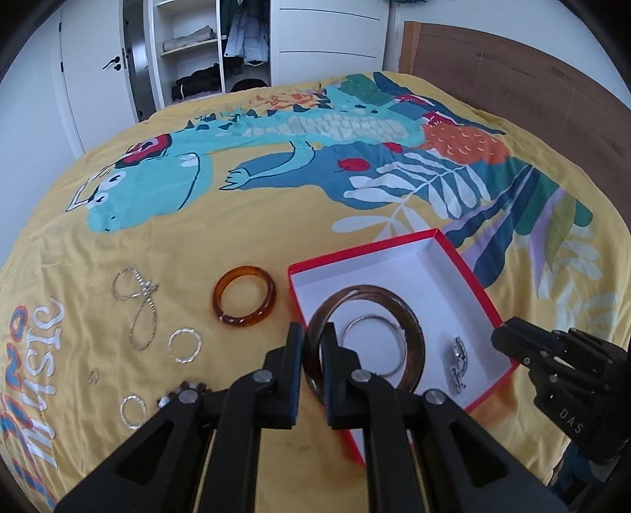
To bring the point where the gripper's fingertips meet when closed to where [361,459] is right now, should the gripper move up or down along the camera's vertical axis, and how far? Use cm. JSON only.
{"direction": "down", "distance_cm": 12.6}

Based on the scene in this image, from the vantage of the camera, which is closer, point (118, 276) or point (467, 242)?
point (118, 276)

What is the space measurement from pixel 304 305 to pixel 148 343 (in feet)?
0.621

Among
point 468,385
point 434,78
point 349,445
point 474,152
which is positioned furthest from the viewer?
point 434,78

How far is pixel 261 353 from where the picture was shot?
0.746 feet

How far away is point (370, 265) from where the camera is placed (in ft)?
0.951

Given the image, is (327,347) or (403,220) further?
(403,220)

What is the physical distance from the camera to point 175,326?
9.39 inches

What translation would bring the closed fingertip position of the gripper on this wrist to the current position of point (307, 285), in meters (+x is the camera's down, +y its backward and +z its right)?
(-0.013, -0.144, -0.005)

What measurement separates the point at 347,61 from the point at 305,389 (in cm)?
165.6

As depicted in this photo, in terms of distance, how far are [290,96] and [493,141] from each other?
731mm

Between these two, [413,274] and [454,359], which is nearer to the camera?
[454,359]

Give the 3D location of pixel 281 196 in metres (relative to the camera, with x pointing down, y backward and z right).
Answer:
(-0.108, -0.365, -0.048)

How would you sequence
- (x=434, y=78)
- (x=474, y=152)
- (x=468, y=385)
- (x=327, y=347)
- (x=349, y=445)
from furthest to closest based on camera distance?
1. (x=434, y=78)
2. (x=474, y=152)
3. (x=468, y=385)
4. (x=349, y=445)
5. (x=327, y=347)

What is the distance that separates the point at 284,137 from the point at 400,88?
1.897 ft

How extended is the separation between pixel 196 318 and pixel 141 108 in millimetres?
1846

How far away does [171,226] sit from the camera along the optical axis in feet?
1.072

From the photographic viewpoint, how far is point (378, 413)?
0.201 ft

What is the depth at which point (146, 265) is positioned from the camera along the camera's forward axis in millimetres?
282

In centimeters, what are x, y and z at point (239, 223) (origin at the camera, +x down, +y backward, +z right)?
(-6.0, -33.1, -10.3)

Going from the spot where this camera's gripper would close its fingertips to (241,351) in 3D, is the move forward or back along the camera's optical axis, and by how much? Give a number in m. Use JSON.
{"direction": "forward", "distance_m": 0.098}

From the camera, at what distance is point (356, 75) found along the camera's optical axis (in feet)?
2.606

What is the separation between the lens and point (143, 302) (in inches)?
9.85

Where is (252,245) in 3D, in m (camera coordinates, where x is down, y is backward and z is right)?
(-0.027, -0.308, -0.078)

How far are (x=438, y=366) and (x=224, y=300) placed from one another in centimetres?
24.8

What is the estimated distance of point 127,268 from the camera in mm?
277

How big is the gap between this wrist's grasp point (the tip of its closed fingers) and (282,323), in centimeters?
12.4
